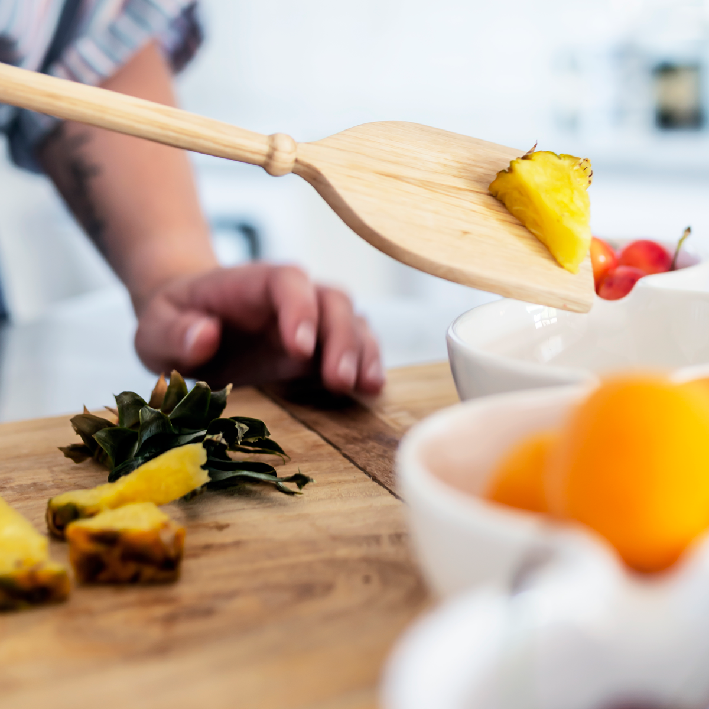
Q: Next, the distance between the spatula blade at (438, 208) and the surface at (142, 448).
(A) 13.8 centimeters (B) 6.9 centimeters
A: (A)
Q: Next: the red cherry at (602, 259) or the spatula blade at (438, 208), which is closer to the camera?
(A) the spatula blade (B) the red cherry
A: (A)
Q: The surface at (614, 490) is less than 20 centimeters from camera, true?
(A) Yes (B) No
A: (B)
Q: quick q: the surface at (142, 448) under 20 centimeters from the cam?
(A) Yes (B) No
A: (B)
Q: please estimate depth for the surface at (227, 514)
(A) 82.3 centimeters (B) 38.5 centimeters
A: (B)
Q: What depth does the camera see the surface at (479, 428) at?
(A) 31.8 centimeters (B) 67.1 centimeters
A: (A)
